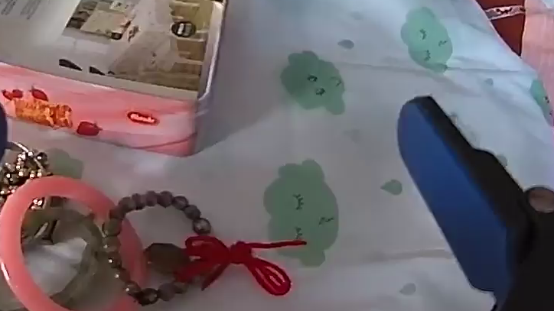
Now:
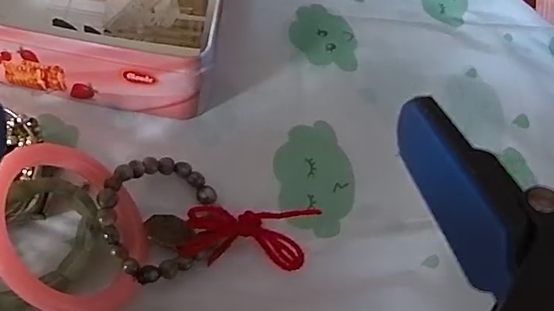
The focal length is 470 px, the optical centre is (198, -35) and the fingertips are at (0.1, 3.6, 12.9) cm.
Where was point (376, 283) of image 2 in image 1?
[357, 307]
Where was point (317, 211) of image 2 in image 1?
[304, 242]
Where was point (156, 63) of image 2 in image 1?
[157, 104]
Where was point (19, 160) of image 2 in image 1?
[31, 192]
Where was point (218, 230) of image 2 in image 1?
[212, 257]
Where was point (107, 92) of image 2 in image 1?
[111, 130]
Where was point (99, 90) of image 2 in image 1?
[103, 128]
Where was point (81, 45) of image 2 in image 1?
[86, 86]
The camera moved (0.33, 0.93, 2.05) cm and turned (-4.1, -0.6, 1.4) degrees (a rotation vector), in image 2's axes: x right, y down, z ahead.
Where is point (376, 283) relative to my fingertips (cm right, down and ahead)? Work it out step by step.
Same point in image 1: (357, 307)
Lens distortion: too large to triangulate
Estimated depth ≈ 16.1 cm
Right of the camera ≈ 7.9 cm
Down from the camera ≈ 14.1 cm
From the fingertips = (right, down, depth) - fingertips = (7.9, 14.1, 16.1) - (0.1, 3.6, 12.9) = (7.8, 10.5, 3.2) cm
If I closed now, would that point be between the fingertips? no
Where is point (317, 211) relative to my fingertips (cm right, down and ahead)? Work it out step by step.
Same point in image 1: (304, 242)
Lens distortion: too large to triangulate
Estimated depth ≈ 18.6 cm
Right of the camera ≈ 5.4 cm
Down from the camera ≈ 11.1 cm
From the fingertips = (right, down, depth) - fingertips = (5.4, 11.1, 18.6) - (0.1, 3.6, 12.9) = (5.3, 7.5, 5.7) cm
If I closed now, would that point be between the fingertips? no
